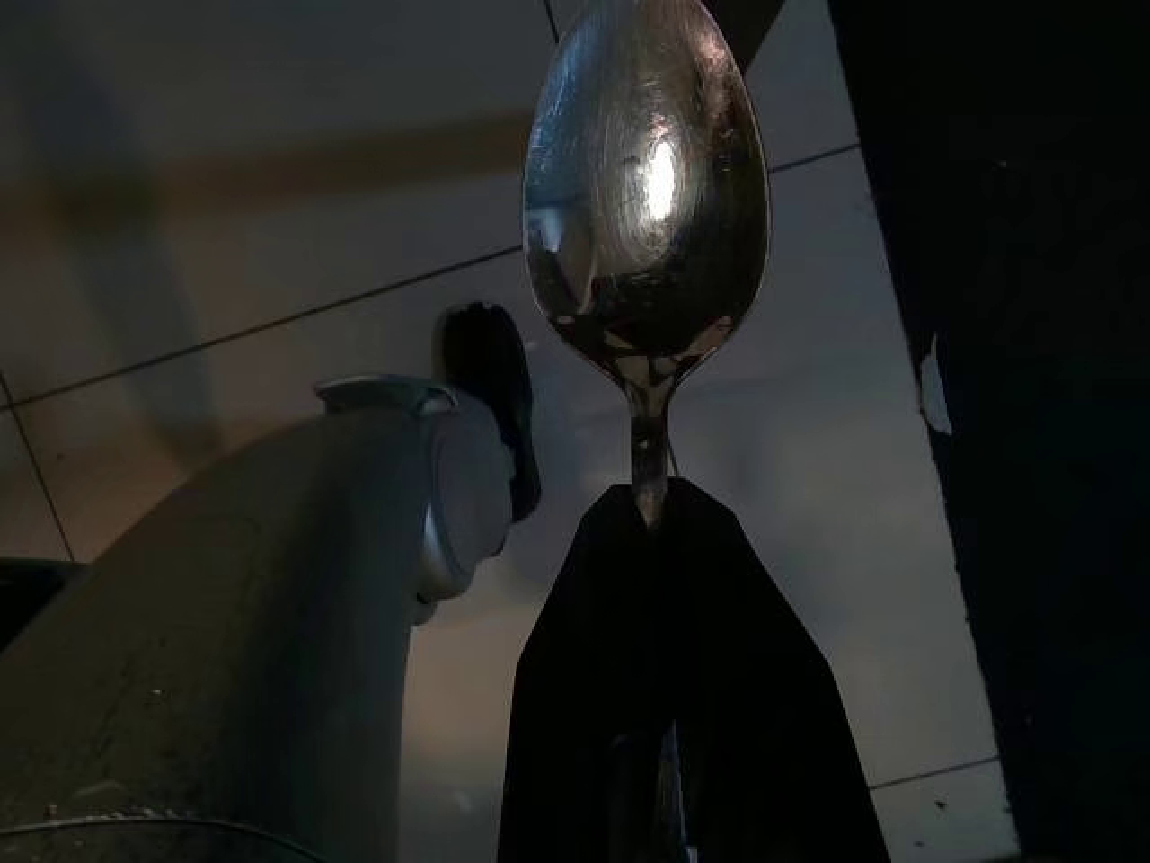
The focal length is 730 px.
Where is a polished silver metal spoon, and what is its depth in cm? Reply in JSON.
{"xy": [645, 189], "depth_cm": 10.7}
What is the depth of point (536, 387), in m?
0.64
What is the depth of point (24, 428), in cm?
66.4
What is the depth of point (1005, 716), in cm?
64.8
